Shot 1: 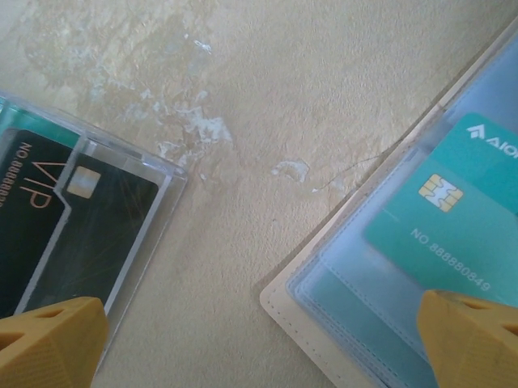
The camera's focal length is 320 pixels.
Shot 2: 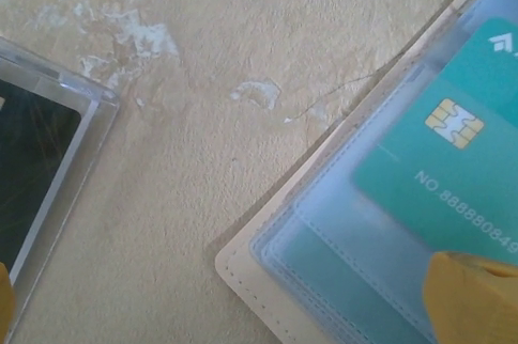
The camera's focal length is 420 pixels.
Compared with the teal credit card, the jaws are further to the left in the image.
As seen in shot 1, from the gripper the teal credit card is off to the right.
